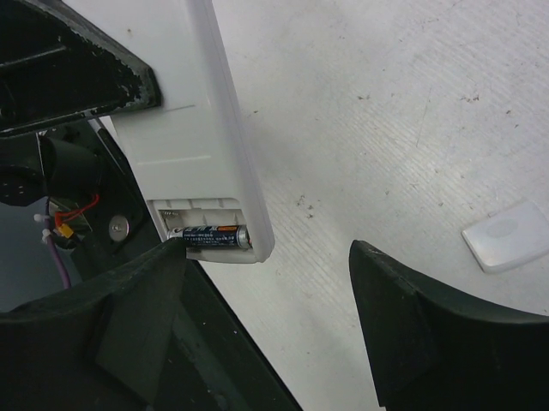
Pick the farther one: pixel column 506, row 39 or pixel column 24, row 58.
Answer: pixel column 506, row 39
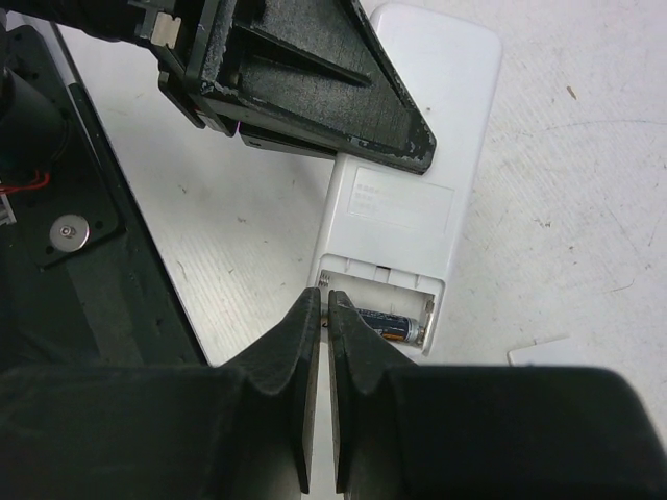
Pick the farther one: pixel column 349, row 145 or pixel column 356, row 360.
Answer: pixel column 349, row 145
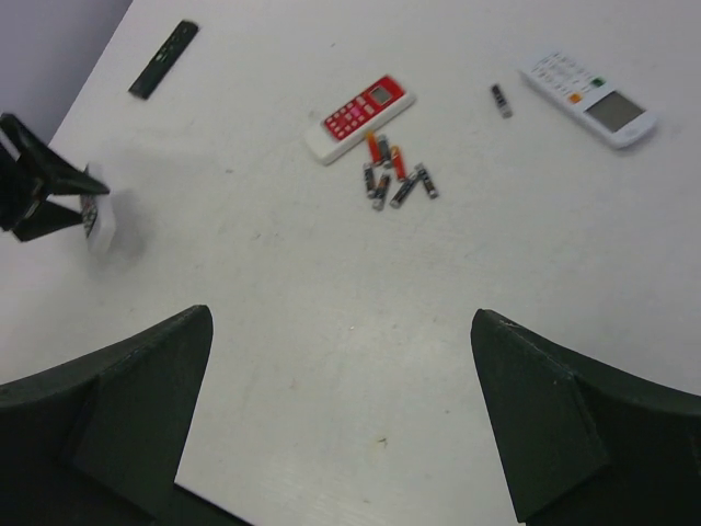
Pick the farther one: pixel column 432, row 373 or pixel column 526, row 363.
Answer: pixel column 432, row 373
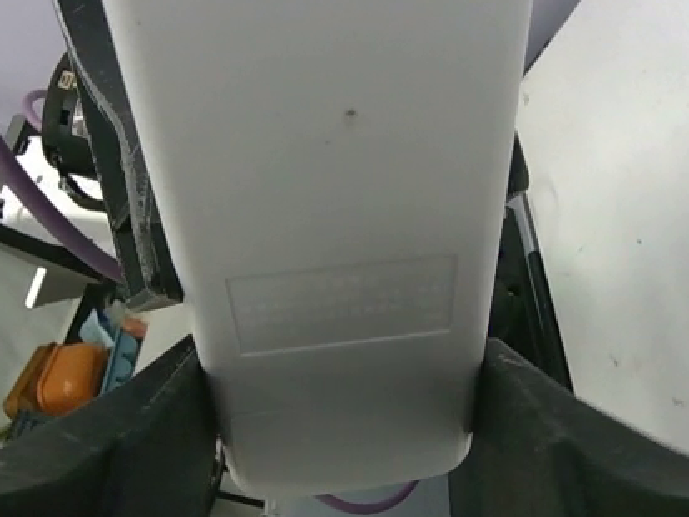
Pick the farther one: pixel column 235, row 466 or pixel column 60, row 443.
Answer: pixel column 235, row 466
